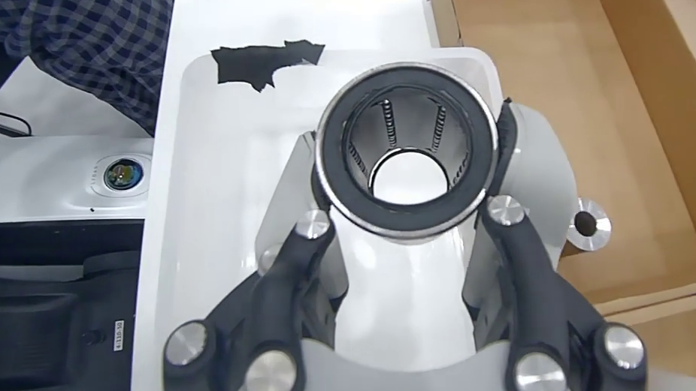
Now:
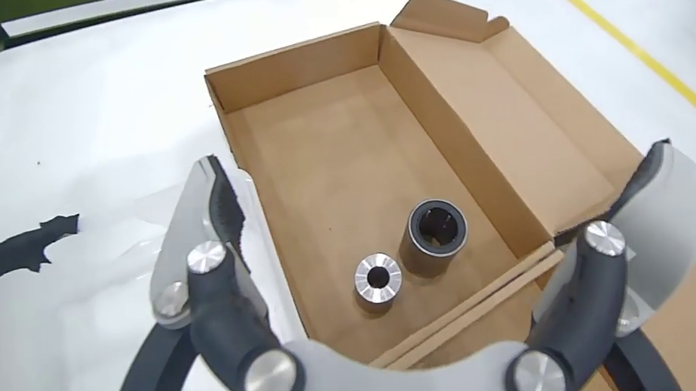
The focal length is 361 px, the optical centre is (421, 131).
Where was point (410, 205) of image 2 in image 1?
[608, 161]
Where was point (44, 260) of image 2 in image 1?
[270, 81]
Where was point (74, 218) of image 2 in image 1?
[319, 47]
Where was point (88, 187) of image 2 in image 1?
[291, 27]
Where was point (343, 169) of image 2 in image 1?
[544, 95]
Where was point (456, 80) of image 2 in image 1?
out of view
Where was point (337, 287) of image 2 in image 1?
hidden
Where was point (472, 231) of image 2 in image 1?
[665, 213]
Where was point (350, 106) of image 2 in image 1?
[561, 31]
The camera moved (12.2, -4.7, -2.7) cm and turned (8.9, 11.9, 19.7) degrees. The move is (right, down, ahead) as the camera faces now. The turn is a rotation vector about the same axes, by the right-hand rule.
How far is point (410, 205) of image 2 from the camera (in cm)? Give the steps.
Same point in image 1: (608, 161)
Lens distortion: small
Corrected for the turn = (608, 161) rotated by (-8.9, -11.9, -19.7) degrees = (532, 164)
Shift in x = 532 - 410 = 122 px
Pixels from centre = 532 - 421 = 111 px
Depth = (focal length × move right - pixels from centre × move ahead) / shift = (361 × 12.2 - 111 × (-2.7)) / 122 = (4404.2 - (-299.7)) / 122 = 4703.9 / 122 = 38.6 cm
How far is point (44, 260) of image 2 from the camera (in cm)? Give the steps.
Same point in image 1: (270, 81)
Lens distortion: too large to triangulate
Estimated depth ≈ 24.0 cm
